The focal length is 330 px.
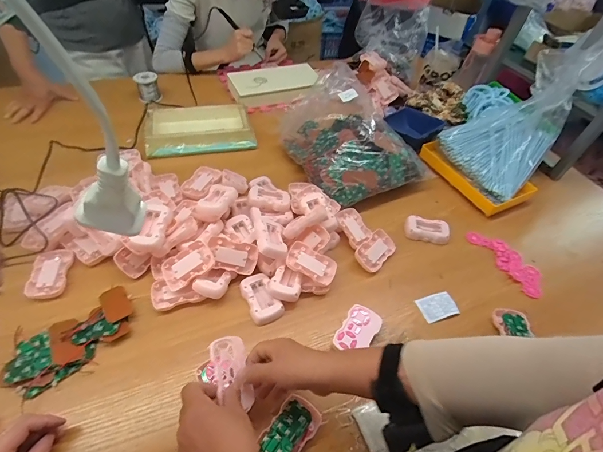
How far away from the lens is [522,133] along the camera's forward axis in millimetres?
866

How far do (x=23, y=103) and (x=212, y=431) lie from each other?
1071 millimetres

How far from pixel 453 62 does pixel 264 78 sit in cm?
66.6

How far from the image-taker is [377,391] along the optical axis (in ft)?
1.17

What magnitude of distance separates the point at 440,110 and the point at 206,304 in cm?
88.1

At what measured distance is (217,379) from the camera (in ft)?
1.36

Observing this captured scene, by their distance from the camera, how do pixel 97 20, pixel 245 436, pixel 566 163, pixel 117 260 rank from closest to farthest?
pixel 245 436 < pixel 117 260 < pixel 566 163 < pixel 97 20

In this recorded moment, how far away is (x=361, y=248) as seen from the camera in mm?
655

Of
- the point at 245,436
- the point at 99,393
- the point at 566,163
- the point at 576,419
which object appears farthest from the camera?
the point at 566,163

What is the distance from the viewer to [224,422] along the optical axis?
0.34 meters

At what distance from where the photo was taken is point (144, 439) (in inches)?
17.32

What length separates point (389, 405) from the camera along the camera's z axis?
0.36 meters

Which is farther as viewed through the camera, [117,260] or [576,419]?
[117,260]

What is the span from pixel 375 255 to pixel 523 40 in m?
1.71

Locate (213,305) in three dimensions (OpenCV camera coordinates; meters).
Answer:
(-0.153, 0.138, 0.574)

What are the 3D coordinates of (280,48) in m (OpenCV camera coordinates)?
(-0.075, -0.644, 1.191)

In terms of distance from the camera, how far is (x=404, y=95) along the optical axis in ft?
3.86

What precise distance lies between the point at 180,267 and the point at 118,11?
988mm

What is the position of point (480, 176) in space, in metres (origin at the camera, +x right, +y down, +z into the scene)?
(0.460, -0.127, 0.846)

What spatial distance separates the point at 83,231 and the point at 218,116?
0.50 metres

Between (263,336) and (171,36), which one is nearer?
(263,336)

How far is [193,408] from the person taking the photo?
0.35 m

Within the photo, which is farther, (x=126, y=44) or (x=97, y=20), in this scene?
(x=126, y=44)
